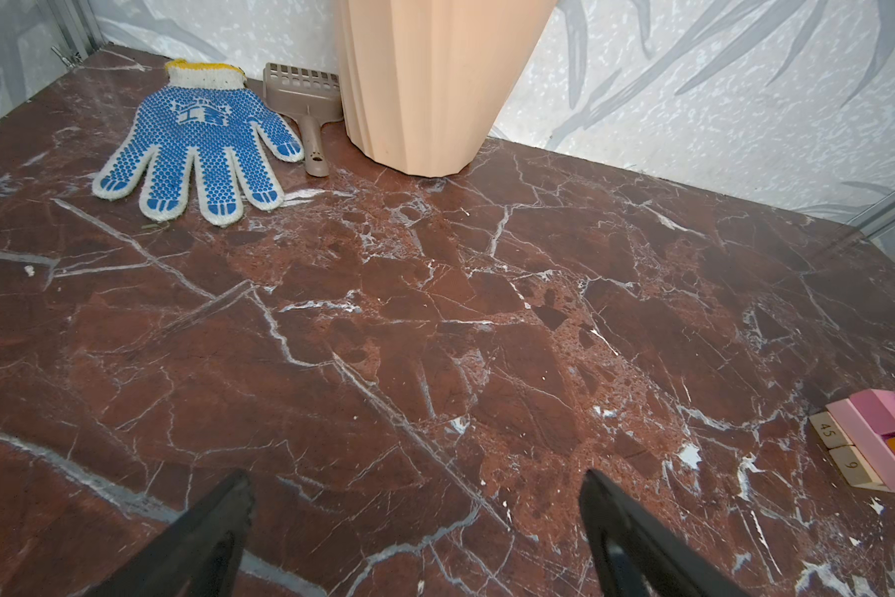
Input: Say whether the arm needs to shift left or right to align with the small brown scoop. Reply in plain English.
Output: Easy: left.
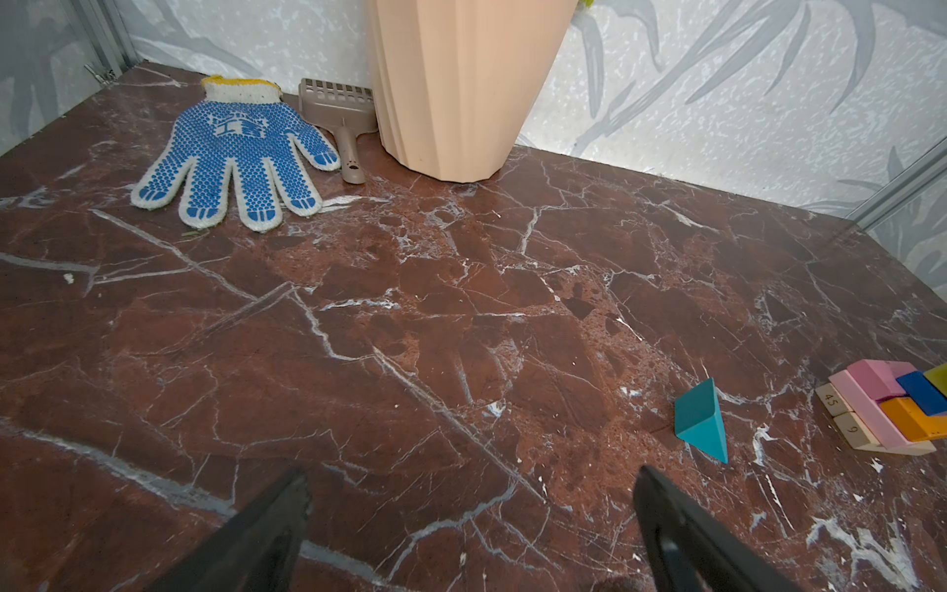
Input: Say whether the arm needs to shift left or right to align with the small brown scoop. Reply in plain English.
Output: Easy: left.
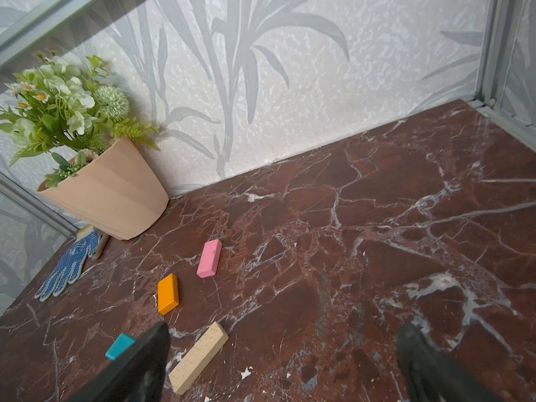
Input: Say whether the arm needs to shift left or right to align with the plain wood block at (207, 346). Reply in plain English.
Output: Easy: left.
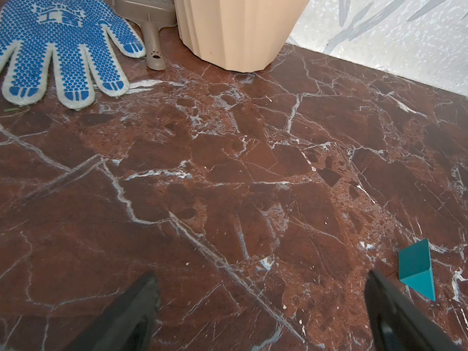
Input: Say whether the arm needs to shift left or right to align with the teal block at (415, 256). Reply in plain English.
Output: Easy: right.
